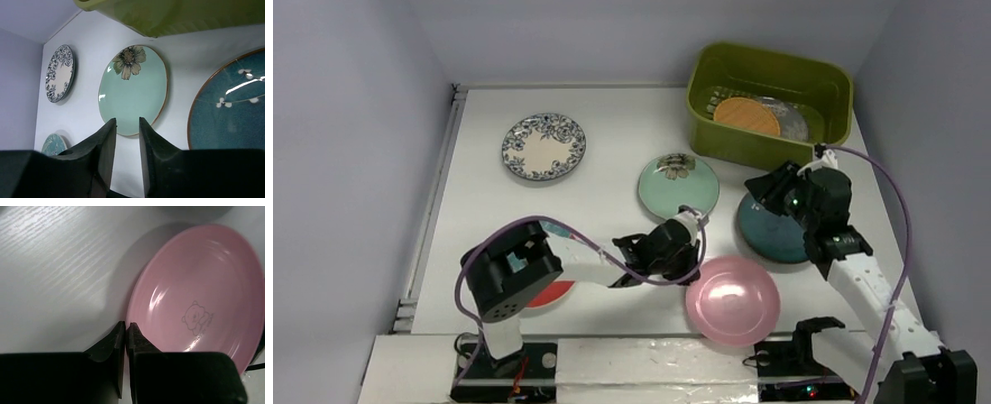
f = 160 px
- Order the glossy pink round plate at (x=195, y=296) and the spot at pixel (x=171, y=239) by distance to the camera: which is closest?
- The spot at pixel (x=171, y=239) is closer to the camera.
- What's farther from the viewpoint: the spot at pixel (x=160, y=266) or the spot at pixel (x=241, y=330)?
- The more distant is the spot at pixel (x=241, y=330).
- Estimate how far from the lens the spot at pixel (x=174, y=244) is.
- I'd say 16 cm.
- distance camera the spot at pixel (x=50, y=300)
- About 12 cm.
